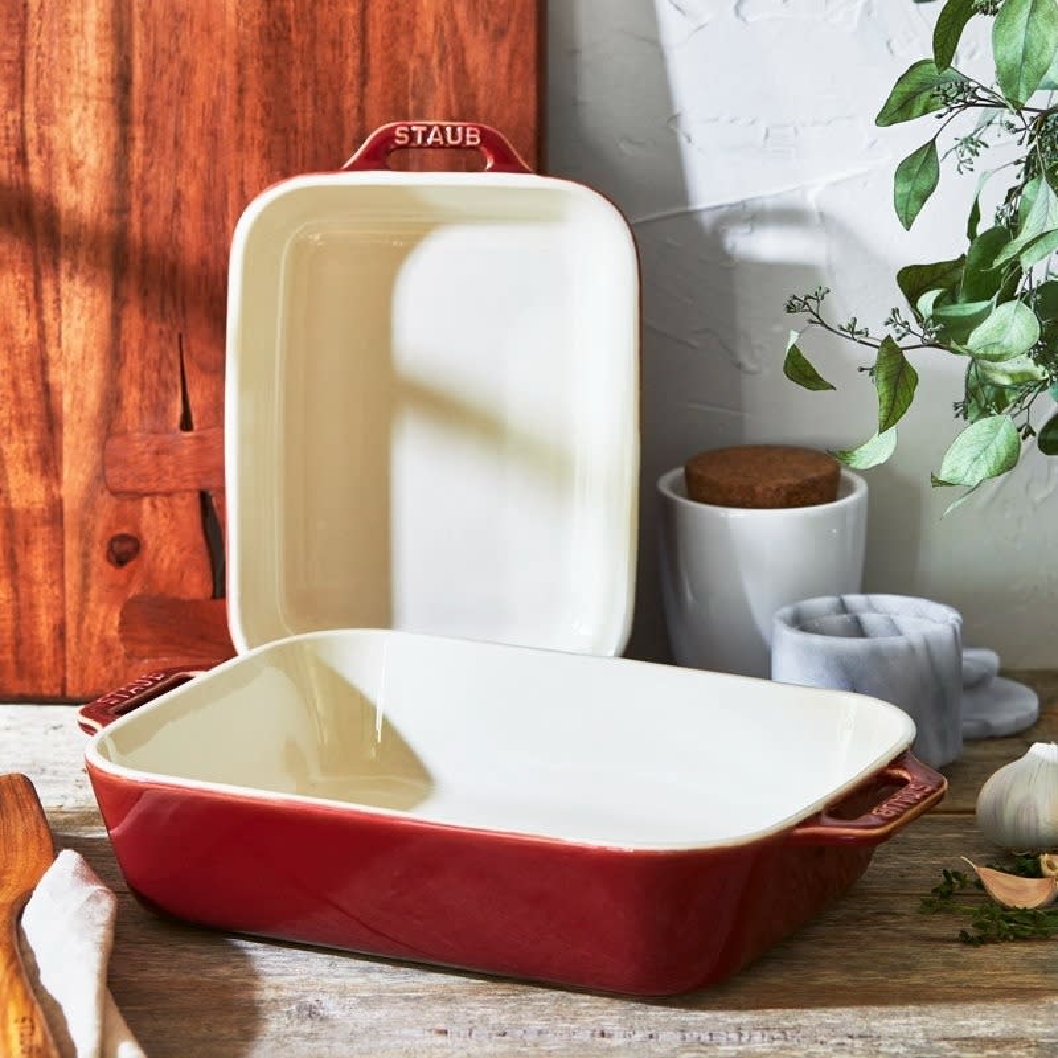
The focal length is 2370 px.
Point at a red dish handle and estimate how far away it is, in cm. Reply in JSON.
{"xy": [437, 142], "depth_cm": 113.3}
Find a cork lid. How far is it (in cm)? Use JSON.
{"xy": [762, 476], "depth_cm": 116.8}
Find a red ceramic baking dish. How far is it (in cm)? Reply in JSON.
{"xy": [499, 802], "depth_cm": 106.4}
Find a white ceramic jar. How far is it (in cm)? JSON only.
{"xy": [750, 570], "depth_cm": 115.9}
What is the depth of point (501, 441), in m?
1.19
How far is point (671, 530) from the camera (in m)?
1.19
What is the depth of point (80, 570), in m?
1.23
